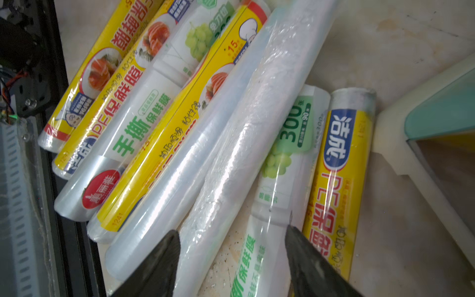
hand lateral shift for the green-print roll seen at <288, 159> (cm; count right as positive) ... +4.9
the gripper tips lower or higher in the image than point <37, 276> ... higher
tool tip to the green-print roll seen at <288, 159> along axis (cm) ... 6.4
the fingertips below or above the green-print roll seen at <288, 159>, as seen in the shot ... below
